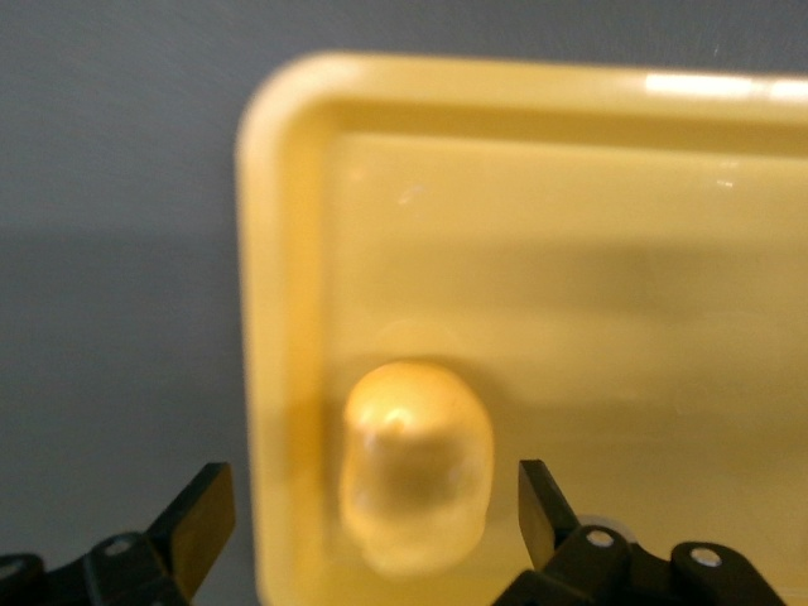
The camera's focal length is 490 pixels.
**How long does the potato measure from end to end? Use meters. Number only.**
0.090

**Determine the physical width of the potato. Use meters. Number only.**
0.061

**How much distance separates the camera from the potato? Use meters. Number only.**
0.185

